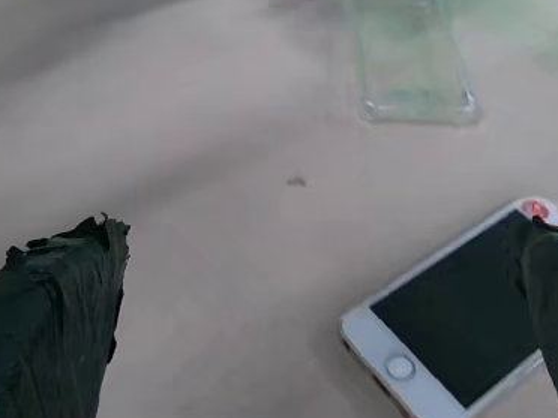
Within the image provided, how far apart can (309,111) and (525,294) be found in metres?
0.207

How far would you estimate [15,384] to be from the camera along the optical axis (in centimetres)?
6.0

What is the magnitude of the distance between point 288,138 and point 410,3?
135 mm

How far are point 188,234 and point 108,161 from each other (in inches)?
2.29

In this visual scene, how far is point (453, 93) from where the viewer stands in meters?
0.306

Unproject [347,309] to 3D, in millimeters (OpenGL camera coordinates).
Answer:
(25, -37, -222)

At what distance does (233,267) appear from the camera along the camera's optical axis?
0.232m

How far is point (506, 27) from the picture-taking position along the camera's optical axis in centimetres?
34.4

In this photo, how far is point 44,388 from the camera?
67mm

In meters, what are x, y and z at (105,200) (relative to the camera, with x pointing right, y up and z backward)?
(-0.074, 0.004, -0.252)

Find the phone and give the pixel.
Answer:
(465, 319)

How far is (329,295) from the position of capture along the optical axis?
0.740 feet

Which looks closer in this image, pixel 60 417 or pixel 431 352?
pixel 60 417

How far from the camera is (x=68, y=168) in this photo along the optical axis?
26.4 cm

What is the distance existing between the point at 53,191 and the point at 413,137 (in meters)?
0.167

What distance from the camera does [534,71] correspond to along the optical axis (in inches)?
12.54
